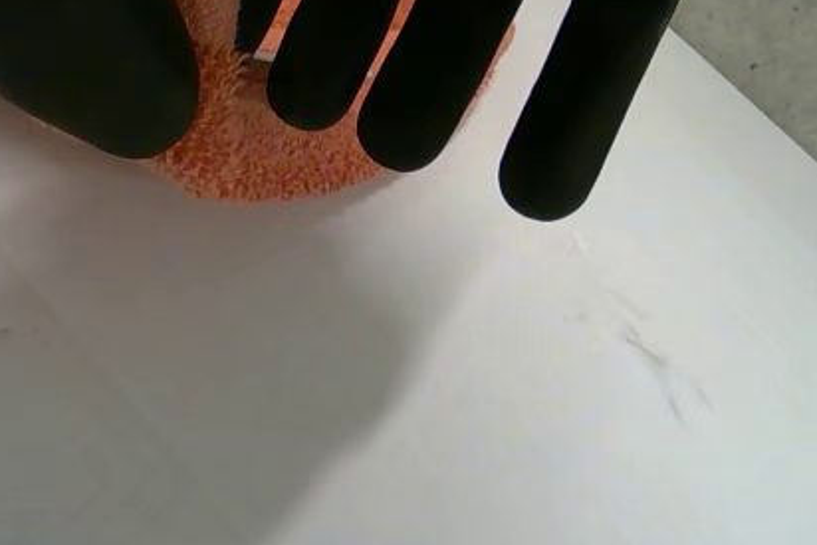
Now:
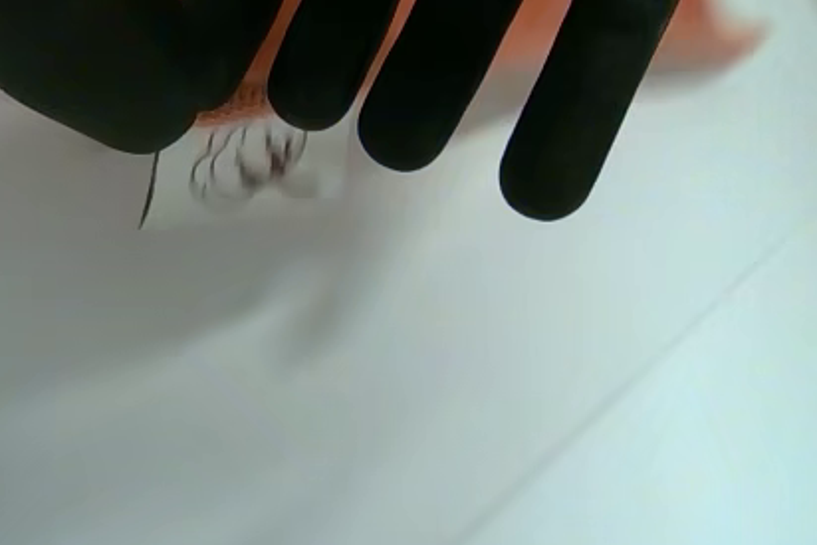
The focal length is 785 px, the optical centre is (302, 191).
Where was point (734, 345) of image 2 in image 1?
out of view
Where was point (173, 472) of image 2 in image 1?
out of view
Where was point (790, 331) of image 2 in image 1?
out of view
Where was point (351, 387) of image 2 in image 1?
out of view
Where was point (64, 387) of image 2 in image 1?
out of view
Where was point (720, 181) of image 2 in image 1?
out of view
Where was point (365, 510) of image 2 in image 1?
out of view
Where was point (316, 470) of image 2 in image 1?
out of view
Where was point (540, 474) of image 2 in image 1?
out of view
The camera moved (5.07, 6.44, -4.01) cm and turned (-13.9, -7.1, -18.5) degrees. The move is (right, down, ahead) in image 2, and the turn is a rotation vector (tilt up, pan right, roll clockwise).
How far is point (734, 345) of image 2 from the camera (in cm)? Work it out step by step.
Match in image 1: out of view, so can't triangulate
Depth ≈ 32.5 cm
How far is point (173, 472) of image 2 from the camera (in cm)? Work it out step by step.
Match in image 1: out of view, so can't triangulate
Depth ≈ 18.2 cm
